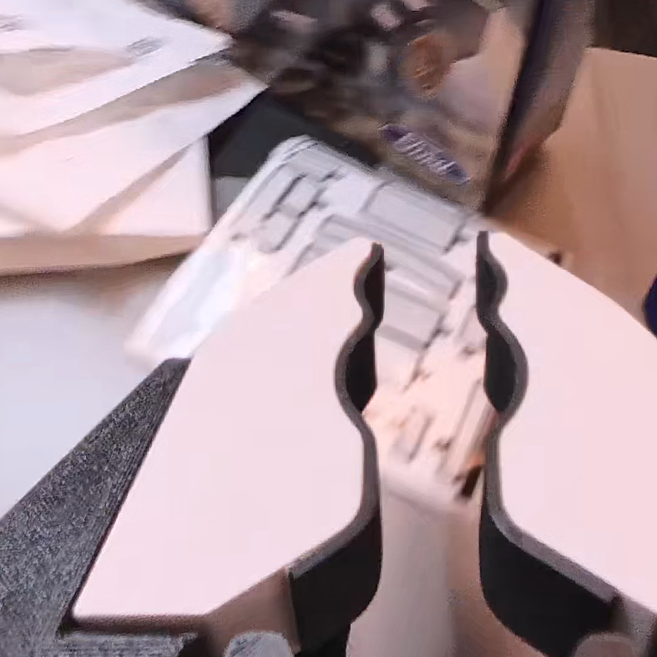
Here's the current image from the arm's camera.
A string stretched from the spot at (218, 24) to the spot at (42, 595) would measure twenty-two centimetres.
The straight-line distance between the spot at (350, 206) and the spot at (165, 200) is six centimetres.
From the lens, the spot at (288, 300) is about eleven centimetres away.
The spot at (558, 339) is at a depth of nine centimetres.
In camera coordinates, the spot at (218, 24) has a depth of twenty-five centimetres.
